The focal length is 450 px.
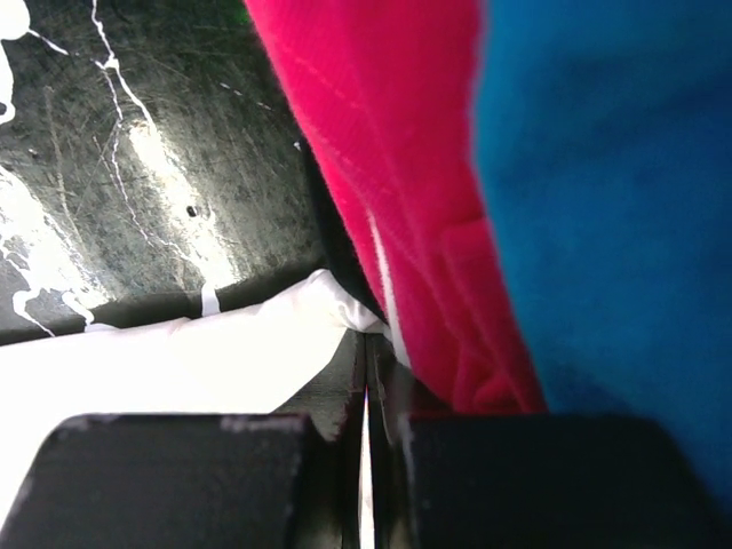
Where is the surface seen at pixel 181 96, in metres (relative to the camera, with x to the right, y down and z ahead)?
(-0.046, -0.044, 0.107)

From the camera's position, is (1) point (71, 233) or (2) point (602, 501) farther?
(1) point (71, 233)

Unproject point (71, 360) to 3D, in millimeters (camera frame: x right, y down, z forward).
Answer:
(-97, 26, 143)

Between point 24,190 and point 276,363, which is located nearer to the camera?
point 24,190

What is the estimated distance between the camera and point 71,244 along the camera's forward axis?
0.414 feet

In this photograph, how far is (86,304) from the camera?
0.455 ft

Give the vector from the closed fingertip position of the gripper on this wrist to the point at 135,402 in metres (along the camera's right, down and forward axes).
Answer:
(-0.079, 0.023, 0.003)

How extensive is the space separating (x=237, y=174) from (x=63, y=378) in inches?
3.67

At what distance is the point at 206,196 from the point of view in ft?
0.401

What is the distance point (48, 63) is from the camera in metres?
0.100

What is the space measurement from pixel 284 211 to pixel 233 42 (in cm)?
4.4

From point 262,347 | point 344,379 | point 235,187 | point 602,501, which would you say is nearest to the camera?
point 602,501

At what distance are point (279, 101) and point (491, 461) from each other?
10.1 centimetres

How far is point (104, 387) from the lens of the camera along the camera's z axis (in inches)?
5.85

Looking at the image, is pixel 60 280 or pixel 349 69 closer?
pixel 349 69

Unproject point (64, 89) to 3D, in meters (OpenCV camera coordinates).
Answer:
(-0.072, -0.044, 0.104)

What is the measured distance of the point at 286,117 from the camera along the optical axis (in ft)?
0.368

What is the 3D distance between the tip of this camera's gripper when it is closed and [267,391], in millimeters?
38

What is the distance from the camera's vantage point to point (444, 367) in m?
0.082

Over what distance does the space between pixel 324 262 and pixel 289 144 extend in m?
0.037

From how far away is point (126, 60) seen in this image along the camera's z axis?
10.1 centimetres

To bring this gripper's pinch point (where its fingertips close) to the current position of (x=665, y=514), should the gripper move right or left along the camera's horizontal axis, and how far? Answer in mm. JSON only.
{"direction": "right", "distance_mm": 22}

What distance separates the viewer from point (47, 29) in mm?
97

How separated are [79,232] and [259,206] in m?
0.051

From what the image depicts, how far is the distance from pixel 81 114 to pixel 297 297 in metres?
0.072

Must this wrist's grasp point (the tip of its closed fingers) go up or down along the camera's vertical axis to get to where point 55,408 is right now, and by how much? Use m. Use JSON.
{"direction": "down", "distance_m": 0.025}

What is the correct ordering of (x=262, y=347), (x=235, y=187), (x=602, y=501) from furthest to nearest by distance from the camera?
(x=262, y=347) > (x=235, y=187) > (x=602, y=501)
